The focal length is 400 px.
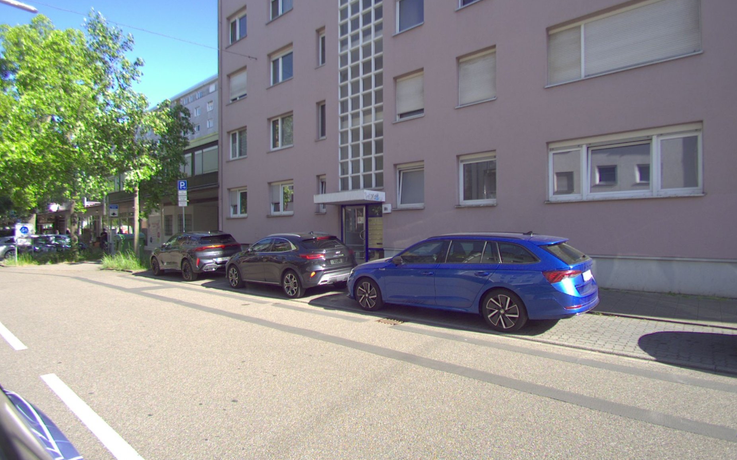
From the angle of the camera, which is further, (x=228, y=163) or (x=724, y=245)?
(x=228, y=163)

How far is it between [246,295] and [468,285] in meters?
6.11

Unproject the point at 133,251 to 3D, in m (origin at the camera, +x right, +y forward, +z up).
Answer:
(-11.56, 19.26, -1.02)

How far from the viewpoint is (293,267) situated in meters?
9.13

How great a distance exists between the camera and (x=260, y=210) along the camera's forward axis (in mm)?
17586

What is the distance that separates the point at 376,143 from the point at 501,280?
8.51 metres

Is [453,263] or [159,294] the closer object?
[453,263]

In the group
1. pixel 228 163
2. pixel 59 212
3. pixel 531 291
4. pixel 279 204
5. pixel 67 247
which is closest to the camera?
pixel 531 291

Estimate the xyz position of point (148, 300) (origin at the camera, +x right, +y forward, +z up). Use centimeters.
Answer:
(-517, 922, -162)

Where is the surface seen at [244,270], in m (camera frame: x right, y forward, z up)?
(-3.39, 10.80, -1.08)

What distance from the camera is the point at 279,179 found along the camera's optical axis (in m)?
16.7

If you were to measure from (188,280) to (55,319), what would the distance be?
18.7 ft

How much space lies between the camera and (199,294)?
10.2m

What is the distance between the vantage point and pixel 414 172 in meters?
12.8

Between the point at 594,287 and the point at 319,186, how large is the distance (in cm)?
1087

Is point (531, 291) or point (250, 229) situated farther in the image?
point (250, 229)

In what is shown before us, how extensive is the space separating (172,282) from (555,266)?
467 inches

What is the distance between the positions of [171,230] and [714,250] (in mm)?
28948

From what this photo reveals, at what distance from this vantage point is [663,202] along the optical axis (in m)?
8.36

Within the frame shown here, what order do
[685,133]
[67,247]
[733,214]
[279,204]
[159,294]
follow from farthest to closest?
[67,247] → [279,204] → [159,294] → [685,133] → [733,214]

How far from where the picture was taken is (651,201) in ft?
27.9

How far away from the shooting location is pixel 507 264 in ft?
19.9

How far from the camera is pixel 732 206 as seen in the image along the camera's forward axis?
770 centimetres
